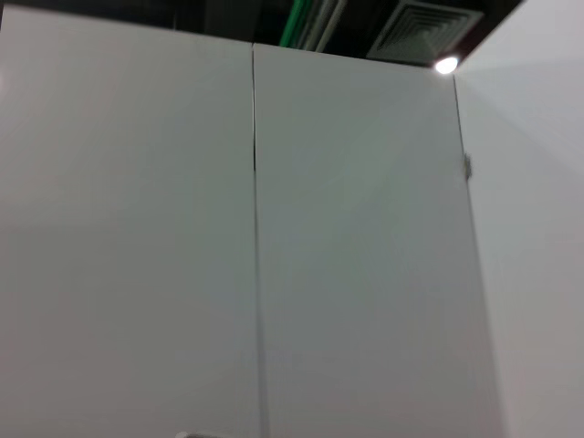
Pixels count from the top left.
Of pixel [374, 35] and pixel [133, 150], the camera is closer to pixel [133, 150].
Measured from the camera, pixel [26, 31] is 842 millimeters away.
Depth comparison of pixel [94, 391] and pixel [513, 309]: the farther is pixel [513, 309].
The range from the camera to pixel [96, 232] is 809 millimeters.
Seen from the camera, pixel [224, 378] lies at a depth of 813 millimeters.
